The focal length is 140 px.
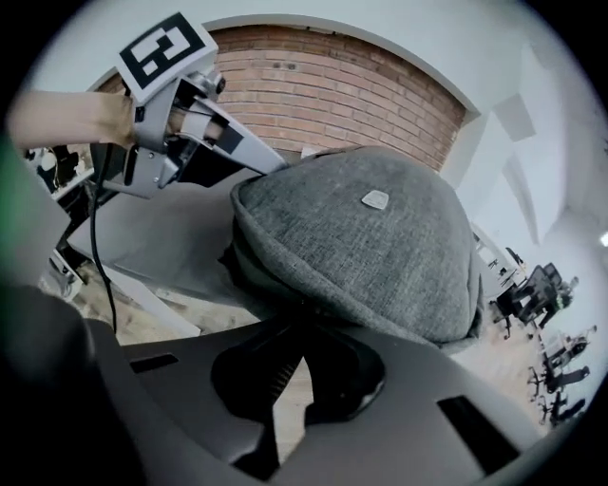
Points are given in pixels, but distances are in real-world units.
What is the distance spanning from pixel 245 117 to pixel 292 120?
0.794 feet

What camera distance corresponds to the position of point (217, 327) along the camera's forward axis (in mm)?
661

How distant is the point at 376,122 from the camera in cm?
57.1

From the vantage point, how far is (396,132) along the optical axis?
58.9 centimetres

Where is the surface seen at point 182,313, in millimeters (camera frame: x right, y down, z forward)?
(-703, 402, 636)

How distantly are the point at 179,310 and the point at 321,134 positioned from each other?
126.3 cm

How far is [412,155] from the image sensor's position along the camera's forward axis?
660 mm

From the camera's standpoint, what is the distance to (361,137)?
63.2 cm

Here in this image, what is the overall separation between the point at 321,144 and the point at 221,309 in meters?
1.076

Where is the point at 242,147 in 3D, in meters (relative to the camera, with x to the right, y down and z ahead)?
(-0.054, -0.086, 0.107)

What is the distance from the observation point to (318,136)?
0.641 meters

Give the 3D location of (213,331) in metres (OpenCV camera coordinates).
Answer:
(-0.499, 0.481, 0.639)

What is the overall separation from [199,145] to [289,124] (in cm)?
72.5

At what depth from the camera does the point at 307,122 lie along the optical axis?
59.6cm

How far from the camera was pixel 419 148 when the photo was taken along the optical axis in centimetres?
62.6

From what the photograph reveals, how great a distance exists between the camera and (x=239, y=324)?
707mm
